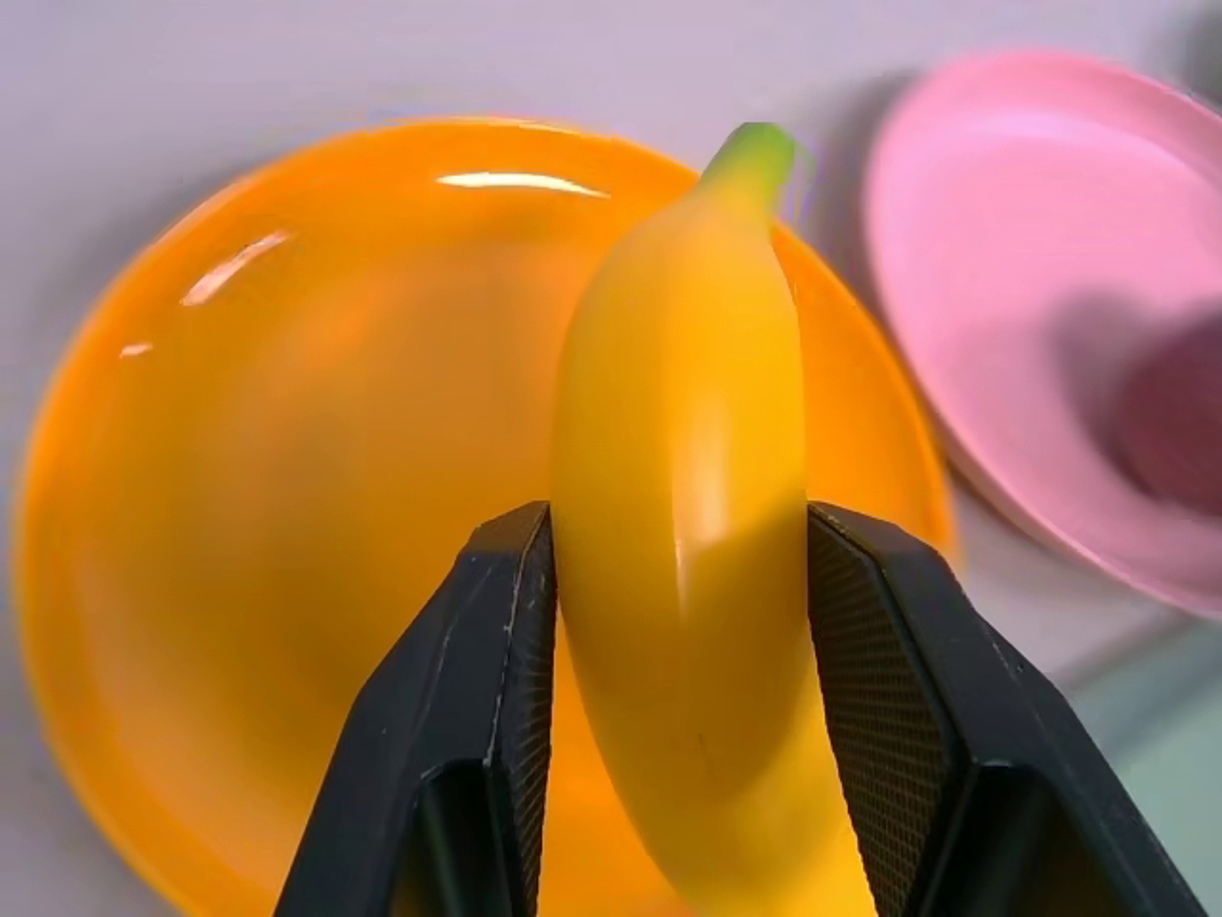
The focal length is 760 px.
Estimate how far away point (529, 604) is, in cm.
8.0
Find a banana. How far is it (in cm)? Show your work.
Location: (680, 415)
Edges: (556, 545), (804, 519)
Size in pixels = sqrt((804 - 556)^2 + (545 - 519)^2) = 249 px
Physical size ≈ 3.2 cm
Depth = focal length * physical size / size in pixels = 760 * 3.2 / 249 = 9.8 cm
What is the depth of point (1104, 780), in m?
0.060
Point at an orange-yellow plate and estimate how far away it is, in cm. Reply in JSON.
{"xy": [291, 409], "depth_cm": 17.3}
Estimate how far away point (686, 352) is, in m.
0.094
